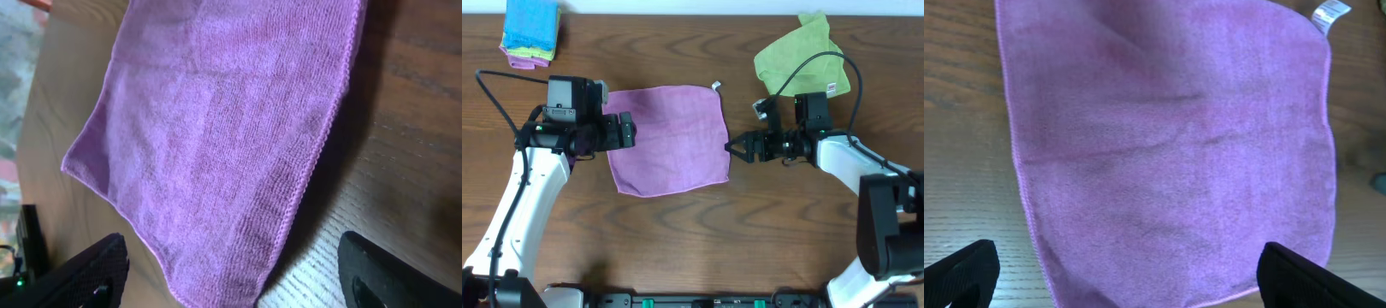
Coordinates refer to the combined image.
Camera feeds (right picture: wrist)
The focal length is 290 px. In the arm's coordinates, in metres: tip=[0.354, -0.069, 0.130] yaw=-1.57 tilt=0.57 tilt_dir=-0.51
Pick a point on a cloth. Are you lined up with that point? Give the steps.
Cloth: pixel (1176, 147)
Where the gripper would land: (1072, 201)
Error right in the image ≈ 0.092 m
Error up in the image ≈ 0.046 m
Image right, in the arm's axes = (cos(yaw), sin(yaw)) = (cos(-1.57), sin(-1.57)) = (0.001, -1.000)
Image up, in the arm's axes = (-sin(yaw), cos(yaw)) = (1.000, 0.001)
Move = error right × image right + error up × image up = 0.092 × (0.001, -1.000) + 0.046 × (1.000, 0.001) = (0.046, -0.092) m
Goal = tip + move = (0.354, -0.069) + (0.046, -0.092) = (0.400, -0.161) m
Length of the move = √(0.046² + (-0.092)²) = 0.103 m
Lined up (within 0.02 m)? 0.103 ≥ 0.02, so no
